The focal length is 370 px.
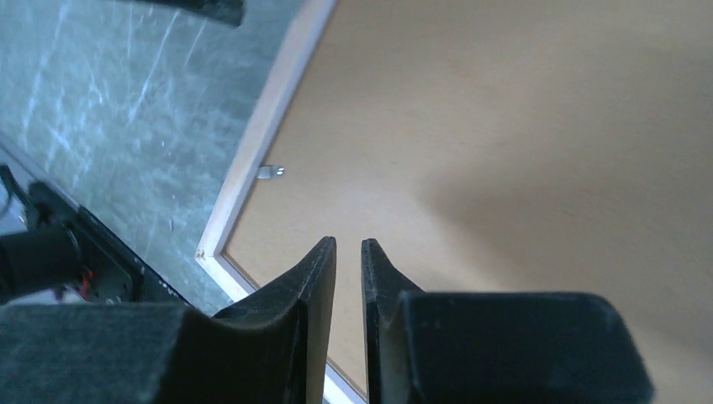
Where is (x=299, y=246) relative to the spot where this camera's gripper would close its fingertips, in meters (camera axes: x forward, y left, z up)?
(0.085, 0.035, -0.011)

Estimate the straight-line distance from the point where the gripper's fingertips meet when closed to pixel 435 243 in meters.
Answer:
0.060

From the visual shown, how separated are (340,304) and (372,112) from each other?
0.117 meters

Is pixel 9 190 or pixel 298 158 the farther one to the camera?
pixel 9 190

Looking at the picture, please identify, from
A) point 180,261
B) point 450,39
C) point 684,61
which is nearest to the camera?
point 684,61

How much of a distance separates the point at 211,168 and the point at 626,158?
25.8cm

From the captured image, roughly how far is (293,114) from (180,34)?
13.0 cm

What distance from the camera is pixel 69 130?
0.367m

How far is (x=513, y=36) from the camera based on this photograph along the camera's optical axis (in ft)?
0.520

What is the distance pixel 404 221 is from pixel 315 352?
114mm

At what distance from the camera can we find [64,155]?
0.380 meters

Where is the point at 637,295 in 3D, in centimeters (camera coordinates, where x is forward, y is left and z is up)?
(15.3, -11.6, -4.0)

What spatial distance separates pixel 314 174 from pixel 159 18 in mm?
190

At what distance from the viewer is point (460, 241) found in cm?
18.4

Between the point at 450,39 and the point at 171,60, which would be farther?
the point at 171,60

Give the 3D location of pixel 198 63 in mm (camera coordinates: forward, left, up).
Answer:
(268, 122, 101)

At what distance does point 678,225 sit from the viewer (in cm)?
14.3

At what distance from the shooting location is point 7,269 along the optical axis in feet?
1.031

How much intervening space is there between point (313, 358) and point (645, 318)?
14.7 centimetres

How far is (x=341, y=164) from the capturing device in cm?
21.0

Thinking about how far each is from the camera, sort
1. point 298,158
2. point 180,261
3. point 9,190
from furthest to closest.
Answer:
point 9,190 > point 180,261 > point 298,158

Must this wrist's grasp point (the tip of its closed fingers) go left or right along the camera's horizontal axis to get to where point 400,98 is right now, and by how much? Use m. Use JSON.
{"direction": "right", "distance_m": 0.025}

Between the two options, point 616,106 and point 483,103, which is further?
point 483,103

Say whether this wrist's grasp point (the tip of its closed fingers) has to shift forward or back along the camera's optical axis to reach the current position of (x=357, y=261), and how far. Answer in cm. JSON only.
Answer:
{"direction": "forward", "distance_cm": 6.6}

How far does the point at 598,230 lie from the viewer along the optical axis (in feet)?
0.516

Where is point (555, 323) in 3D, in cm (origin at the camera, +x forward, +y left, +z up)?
(3.2, -1.7, -1.1)

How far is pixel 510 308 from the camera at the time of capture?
0.109 feet
